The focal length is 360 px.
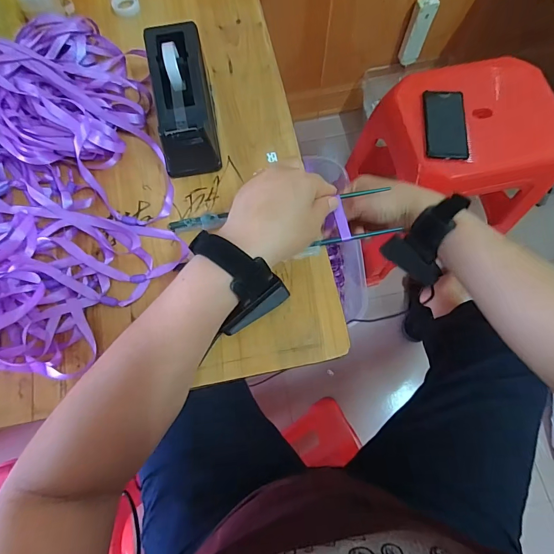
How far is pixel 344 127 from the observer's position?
1.28 m

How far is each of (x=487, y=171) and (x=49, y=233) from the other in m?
0.78

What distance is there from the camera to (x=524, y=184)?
0.72m

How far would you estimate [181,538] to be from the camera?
0.42 metres

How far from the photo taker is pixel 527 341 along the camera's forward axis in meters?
0.33

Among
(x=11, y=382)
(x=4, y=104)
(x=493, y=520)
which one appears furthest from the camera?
(x=493, y=520)

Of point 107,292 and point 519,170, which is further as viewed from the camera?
point 519,170

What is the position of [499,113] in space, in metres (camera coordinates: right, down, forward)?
(0.438, -0.323, 0.701)

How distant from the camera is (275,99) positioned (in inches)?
16.99

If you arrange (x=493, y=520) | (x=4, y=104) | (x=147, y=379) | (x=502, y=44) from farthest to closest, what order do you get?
(x=502, y=44), (x=493, y=520), (x=4, y=104), (x=147, y=379)

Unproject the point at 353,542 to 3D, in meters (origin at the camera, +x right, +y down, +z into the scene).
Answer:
(0.055, 0.190, 0.263)

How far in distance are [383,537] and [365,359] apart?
0.83m

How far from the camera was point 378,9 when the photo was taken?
94.8 cm

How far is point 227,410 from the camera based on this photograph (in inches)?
18.96

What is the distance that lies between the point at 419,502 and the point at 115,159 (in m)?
0.54

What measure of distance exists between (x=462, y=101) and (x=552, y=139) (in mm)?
189

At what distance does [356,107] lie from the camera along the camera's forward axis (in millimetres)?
1241

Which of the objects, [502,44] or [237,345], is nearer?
[237,345]

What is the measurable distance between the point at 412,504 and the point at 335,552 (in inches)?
9.43

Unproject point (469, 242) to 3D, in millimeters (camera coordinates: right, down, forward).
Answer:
(189, -35, 354)

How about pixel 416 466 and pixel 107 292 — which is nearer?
pixel 107 292

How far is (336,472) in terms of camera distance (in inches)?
16.70

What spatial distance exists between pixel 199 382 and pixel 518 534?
449 mm
